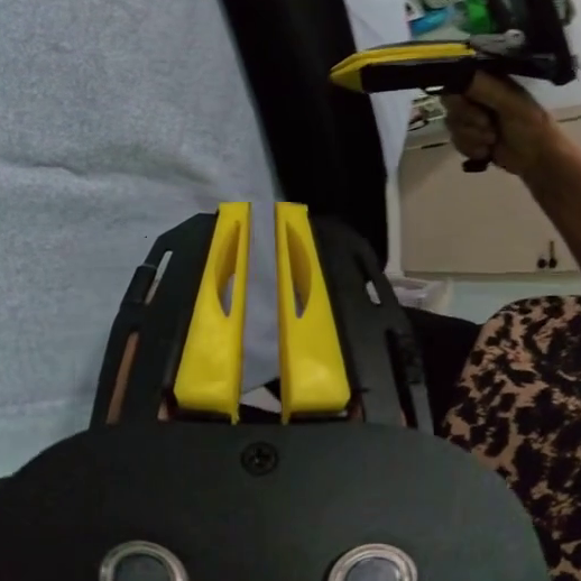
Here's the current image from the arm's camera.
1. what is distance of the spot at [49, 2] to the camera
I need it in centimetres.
approx. 10.0 centimetres
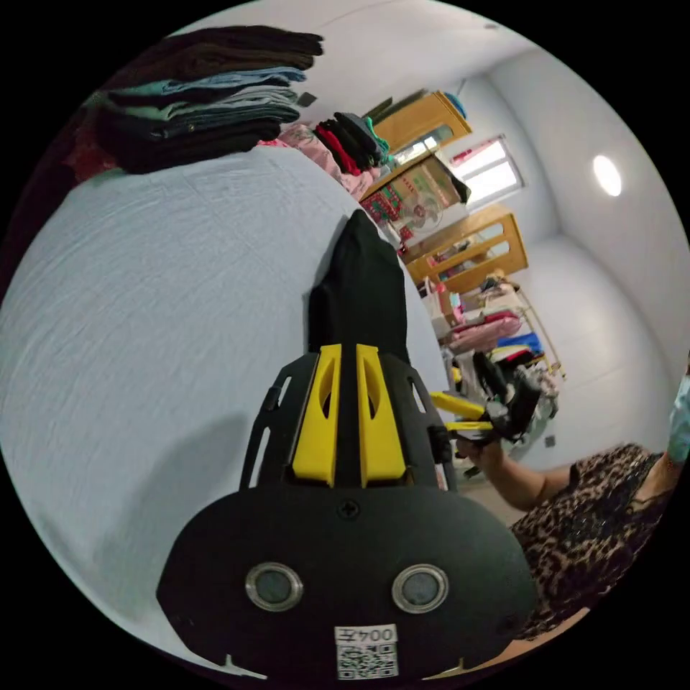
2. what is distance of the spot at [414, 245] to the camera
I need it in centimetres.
approx. 327.0 centimetres
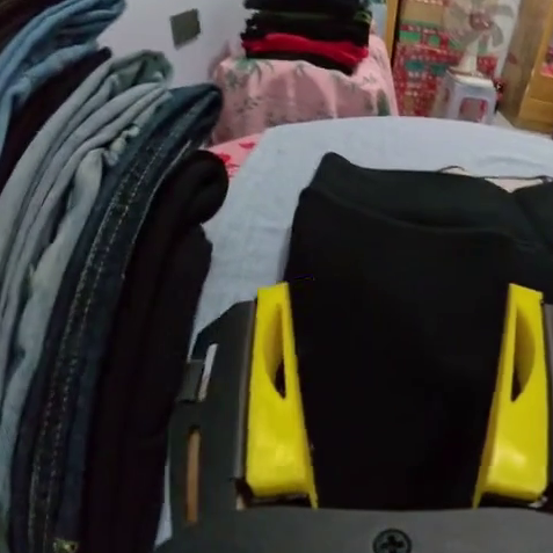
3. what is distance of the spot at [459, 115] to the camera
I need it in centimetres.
approx. 183.4 centimetres
